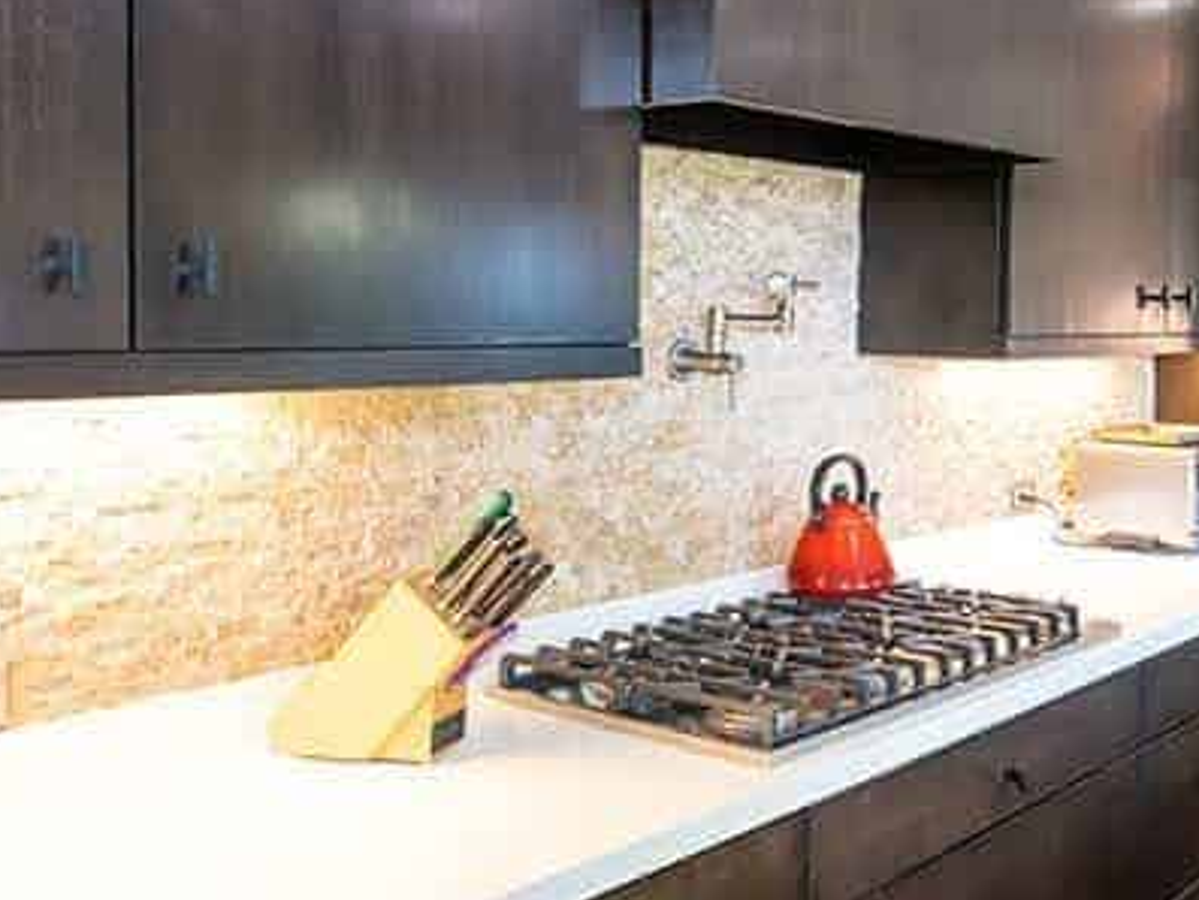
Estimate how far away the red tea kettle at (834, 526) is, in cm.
262.5
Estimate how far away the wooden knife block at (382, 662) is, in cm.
171.1
